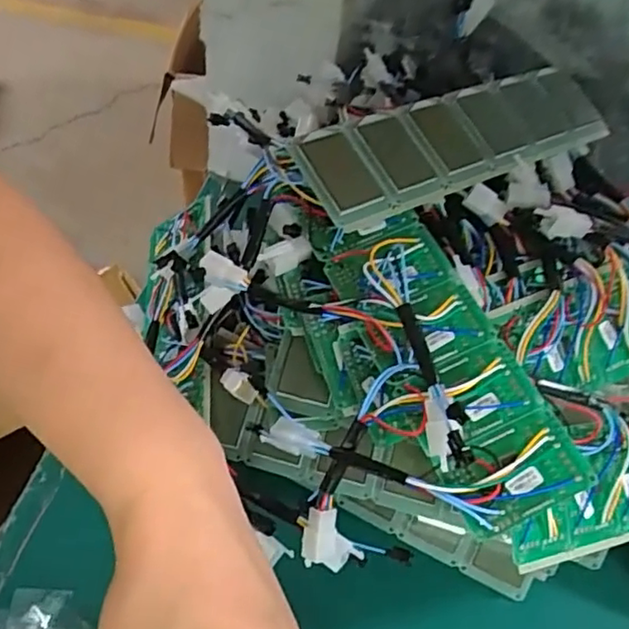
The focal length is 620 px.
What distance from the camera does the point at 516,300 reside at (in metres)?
0.430

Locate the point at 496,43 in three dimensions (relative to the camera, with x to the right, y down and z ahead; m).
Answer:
(0.168, -0.250, 0.572)

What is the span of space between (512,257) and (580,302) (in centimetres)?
5.7

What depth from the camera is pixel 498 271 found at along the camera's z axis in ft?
1.466

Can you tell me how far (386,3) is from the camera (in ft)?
2.085

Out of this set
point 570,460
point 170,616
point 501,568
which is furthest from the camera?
point 501,568

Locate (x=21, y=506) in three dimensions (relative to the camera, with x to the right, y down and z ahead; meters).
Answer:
(-0.213, 0.139, 0.450)

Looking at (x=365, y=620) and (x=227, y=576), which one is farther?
(x=365, y=620)

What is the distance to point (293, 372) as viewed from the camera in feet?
1.401

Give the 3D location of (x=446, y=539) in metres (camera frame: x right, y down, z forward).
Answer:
(0.096, 0.163, 0.449)

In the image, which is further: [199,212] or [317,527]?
[199,212]

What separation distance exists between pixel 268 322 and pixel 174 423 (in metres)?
0.226

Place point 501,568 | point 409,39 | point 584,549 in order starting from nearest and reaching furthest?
1. point 584,549
2. point 501,568
3. point 409,39

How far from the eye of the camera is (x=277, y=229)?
0.445m

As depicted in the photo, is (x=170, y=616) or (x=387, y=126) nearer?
(x=170, y=616)

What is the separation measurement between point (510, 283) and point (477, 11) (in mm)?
256

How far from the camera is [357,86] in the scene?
57.5 cm

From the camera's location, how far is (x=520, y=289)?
439mm

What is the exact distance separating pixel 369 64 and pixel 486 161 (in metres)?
0.160

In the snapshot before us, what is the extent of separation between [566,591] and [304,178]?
353mm

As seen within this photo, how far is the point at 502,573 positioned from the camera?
0.442 metres

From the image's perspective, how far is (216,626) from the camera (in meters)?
0.200

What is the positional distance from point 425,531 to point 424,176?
25.7 cm
